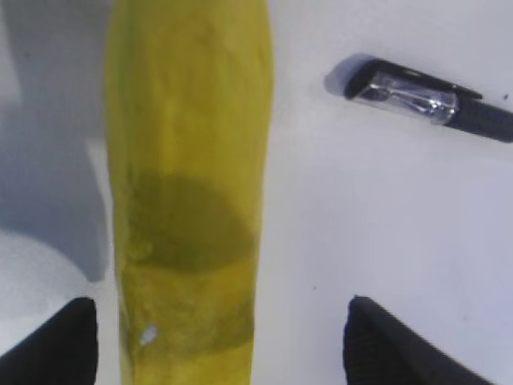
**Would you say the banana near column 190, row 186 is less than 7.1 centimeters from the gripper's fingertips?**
yes

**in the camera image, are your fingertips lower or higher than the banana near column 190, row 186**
lower

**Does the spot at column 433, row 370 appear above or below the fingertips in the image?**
below

